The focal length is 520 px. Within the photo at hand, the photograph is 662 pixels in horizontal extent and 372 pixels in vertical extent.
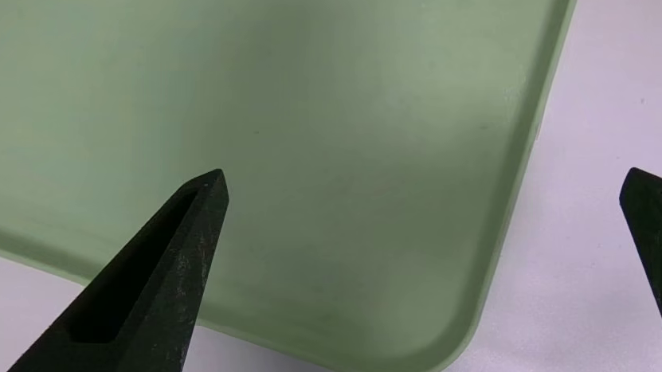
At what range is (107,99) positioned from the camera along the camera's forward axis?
23.2cm

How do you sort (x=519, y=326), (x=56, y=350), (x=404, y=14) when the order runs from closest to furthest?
1. (x=56, y=350)
2. (x=519, y=326)
3. (x=404, y=14)

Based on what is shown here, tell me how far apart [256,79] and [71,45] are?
0.083 metres

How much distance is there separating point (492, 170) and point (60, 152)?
7.21 inches

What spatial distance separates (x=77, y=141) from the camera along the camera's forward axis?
23.1cm

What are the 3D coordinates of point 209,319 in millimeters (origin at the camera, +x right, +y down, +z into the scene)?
(-49, 55, 214)

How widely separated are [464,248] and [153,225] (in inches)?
5.48

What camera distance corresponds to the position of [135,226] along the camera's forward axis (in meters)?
0.223

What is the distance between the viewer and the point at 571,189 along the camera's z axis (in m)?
0.205

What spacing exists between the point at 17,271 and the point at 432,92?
19.1 centimetres

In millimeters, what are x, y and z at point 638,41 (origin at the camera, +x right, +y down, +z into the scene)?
(130, -61, 210)

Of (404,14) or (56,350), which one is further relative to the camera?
(404,14)

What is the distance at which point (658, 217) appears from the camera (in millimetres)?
96

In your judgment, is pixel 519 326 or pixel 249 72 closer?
pixel 519 326

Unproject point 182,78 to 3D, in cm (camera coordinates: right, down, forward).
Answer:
(-6.2, -4.6, 22.9)

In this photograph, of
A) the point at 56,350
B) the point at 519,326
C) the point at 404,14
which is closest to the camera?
the point at 56,350

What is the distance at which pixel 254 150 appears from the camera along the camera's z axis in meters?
0.221

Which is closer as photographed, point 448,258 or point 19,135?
point 448,258

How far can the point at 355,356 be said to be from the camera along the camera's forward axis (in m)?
0.205

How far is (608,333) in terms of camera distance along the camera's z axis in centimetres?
19.6

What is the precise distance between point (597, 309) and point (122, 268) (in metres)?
0.183

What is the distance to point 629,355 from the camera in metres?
0.194
